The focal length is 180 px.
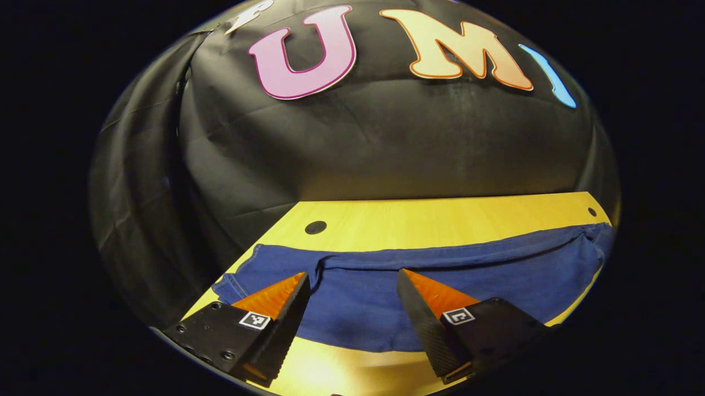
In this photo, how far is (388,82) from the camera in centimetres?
28.1

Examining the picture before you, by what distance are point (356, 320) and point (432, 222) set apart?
0.852 feet

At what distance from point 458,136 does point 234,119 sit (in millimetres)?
589

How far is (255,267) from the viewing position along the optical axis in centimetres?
28.7

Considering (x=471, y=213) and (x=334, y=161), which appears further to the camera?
(x=334, y=161)

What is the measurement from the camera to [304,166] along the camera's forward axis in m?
0.452

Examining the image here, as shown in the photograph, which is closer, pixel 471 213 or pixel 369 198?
pixel 471 213

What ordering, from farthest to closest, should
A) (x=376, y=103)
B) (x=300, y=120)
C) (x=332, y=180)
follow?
(x=332, y=180) → (x=300, y=120) → (x=376, y=103)

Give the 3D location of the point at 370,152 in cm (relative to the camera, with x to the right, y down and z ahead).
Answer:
(4.1, -11.6, 38.8)

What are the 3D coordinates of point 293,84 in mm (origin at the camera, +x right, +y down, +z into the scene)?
(-135, -298, 316)

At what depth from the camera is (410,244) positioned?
0.298m

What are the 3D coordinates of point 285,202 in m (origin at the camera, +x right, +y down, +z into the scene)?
(-0.212, 0.017, 0.538)

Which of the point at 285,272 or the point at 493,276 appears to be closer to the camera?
the point at 493,276

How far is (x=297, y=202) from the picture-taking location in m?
0.542

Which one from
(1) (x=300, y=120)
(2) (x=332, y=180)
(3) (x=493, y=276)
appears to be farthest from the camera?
(2) (x=332, y=180)

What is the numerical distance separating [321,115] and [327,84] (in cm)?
8.3

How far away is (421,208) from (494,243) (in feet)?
0.664

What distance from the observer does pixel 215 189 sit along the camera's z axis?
20.23 inches

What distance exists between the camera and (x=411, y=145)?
1.159ft

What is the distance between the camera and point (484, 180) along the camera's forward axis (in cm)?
34.6

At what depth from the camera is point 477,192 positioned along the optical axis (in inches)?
14.54

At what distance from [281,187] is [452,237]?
18.61 inches

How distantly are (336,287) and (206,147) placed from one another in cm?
64.1
